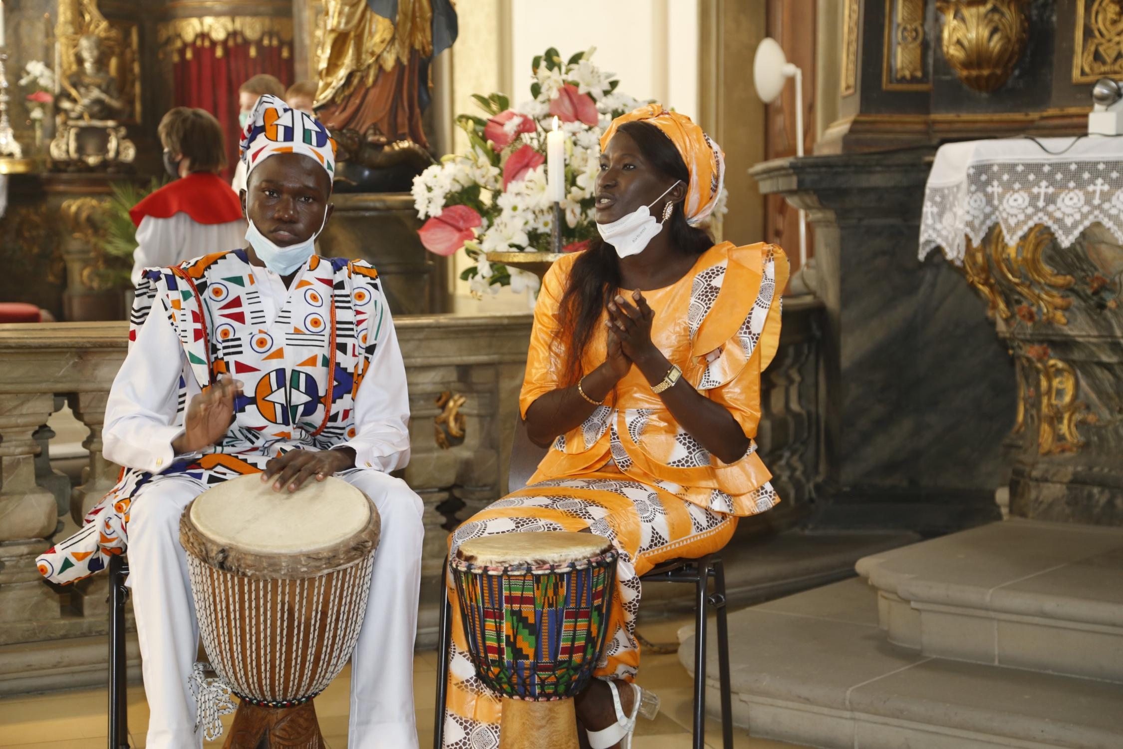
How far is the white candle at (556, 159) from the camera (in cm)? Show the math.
Edges: (555, 116), (555, 202)
True size ≈ 27.3 cm
Size in pixels = 202 - 116 = 86 px
Focal length ≈ 1310 px
Depth = focal length × true size / size in pixels = 1310 × 27.3 / 86 = 415.8 cm
